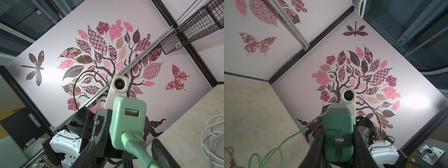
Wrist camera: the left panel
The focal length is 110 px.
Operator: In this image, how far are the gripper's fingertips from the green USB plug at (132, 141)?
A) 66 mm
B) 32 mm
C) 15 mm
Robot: B)
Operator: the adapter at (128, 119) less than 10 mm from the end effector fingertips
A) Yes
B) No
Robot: B)
